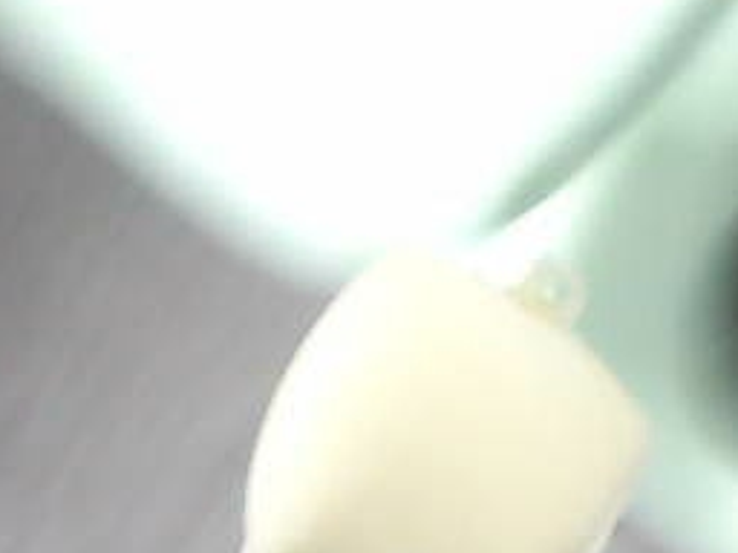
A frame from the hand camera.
Say the depth of pixel (36,180).
A. 26.5 cm
B. 12.1 cm

A

How far are pixel (36,180) and pixel (658,47) from each other?
A. 13.7 cm
B. 6.6 cm

A

pixel (661,335) vs pixel (61,459), which is further away
A. pixel (661,335)
B. pixel (61,459)

B

For pixel (658,47) and pixel (209,551), whose distance to the camera is larger?
A. pixel (209,551)
B. pixel (658,47)

A

